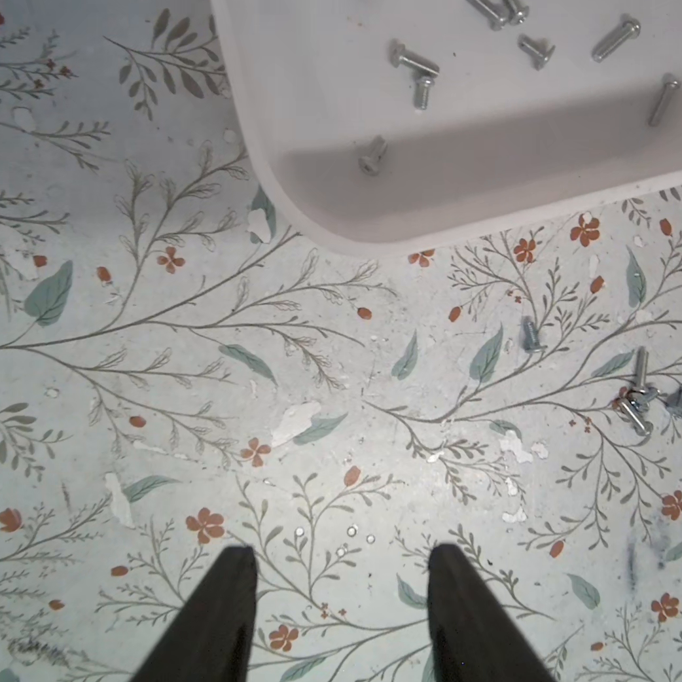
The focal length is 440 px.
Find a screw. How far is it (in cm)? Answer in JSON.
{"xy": [630, 26], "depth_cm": 23.0}
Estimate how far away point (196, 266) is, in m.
0.224
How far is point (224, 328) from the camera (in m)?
0.228
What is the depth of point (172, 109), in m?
0.215
